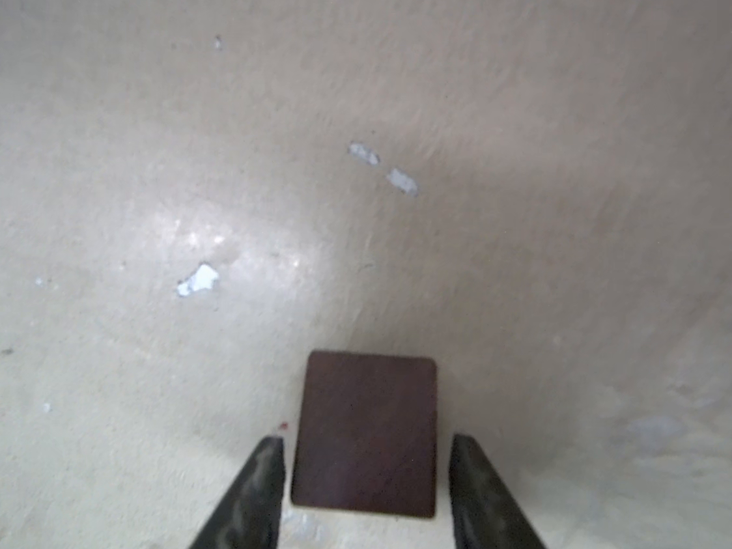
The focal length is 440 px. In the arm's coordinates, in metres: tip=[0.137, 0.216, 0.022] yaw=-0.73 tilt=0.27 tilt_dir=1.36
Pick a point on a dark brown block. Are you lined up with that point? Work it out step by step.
Dark brown block: at (369, 408)
Going straight down, the gripper lands at: (363, 468)
Gap right in the picture ~ 0.001 m
Gap up in the picture ~ 0.011 m
Picture right, in the arm's axes = (cos(yaw), sin(yaw)) = (cos(-0.73), sin(-0.73)) = (0.745, -0.667)
Picture up, in the arm's axes = (-sin(yaw), cos(yaw)) = (0.667, 0.745)
Move = gap right * picture right + gap up * picture up = 0.001 * (0.745, -0.667) + 0.011 * (0.667, 0.745) = (0.008, 0.008) m
New position = tip + move = (0.137, 0.216) + (0.008, 0.008) = (0.145, 0.224) m
Distance to move = sqrt(0.008**2 + 0.008**2) = 0.011 m
Lined up (within 0.02 m)? 0.011 < 0.02, so yes
